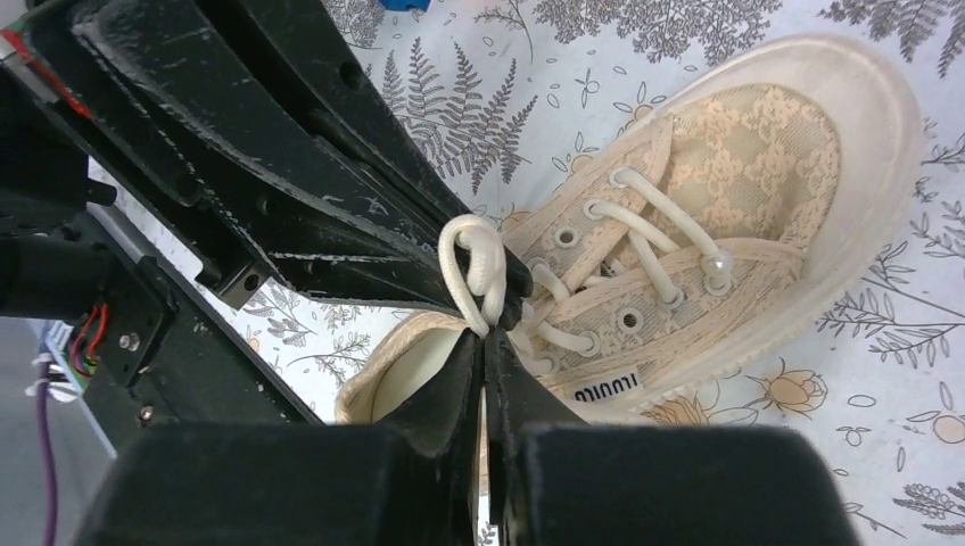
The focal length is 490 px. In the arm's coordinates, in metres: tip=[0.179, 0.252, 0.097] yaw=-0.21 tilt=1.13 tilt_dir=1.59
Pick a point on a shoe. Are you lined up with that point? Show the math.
Shoe: pixel (732, 211)
Spot straight below the gripper: (573, 353)
Error right in the picture ≈ 0.073 m
Error up in the picture ≈ 0.048 m
Picture right, in the arm's axes = (cos(yaw), sin(yaw)) = (cos(-0.21), sin(-0.21)) = (0.978, -0.208)
Picture up, in the arm's axes = (-sin(yaw), cos(yaw)) = (0.208, 0.978)
Move = error right · picture right + error up · picture up = 0.073 · (0.978, -0.208) + 0.048 · (0.208, 0.978) = (0.081, 0.032) m
Target = tip + move = (0.179, 0.252) + (0.081, 0.032) = (0.260, 0.284) m
Distance to move = √(0.081² + 0.032²) = 0.087 m
Lined up (within 0.02 m)? 0.087 ≥ 0.02, so no
